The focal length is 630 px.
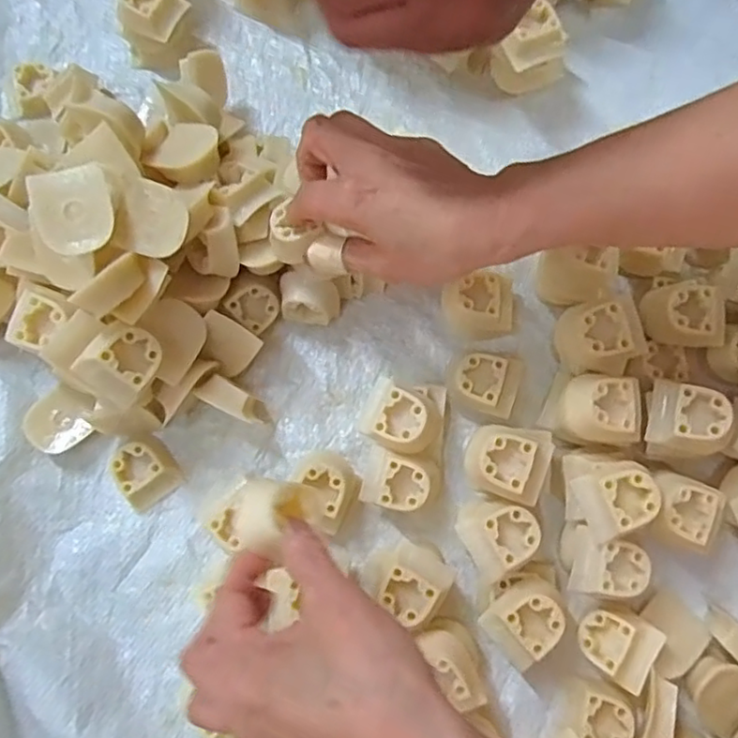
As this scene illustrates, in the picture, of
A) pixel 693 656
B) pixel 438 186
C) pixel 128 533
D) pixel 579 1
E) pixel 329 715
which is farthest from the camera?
pixel 579 1

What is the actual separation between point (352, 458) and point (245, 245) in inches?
6.03

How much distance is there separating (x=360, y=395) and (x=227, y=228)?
13.8 cm

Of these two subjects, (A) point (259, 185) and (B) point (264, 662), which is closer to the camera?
(B) point (264, 662)

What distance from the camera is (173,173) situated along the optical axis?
1.250 feet

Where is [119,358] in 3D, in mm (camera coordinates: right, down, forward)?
(-137, -6, 346)

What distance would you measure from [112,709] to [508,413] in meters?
0.301

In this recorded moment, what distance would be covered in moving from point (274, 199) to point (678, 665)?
368mm

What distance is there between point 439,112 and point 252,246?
17.8 cm

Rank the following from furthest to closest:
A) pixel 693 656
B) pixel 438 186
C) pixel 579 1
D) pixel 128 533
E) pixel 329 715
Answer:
pixel 579 1, pixel 128 533, pixel 693 656, pixel 438 186, pixel 329 715

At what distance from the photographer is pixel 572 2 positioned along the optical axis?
46.6 cm

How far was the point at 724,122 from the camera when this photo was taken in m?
0.249

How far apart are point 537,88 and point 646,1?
0.114 meters

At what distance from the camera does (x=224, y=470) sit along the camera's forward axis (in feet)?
1.357

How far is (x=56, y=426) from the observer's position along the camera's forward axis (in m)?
0.413

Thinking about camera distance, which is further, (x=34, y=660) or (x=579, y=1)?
(x=579, y=1)

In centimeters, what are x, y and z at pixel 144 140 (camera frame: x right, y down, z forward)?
(-13.9, -14.2, 38.9)

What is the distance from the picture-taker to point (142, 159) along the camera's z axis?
383 mm

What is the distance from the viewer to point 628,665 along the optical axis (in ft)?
1.172

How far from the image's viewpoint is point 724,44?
0.464m

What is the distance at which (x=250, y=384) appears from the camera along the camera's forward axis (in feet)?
1.395

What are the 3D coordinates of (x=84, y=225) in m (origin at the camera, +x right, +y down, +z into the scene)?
(-0.149, -0.075, 0.330)

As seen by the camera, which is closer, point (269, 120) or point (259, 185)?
point (259, 185)
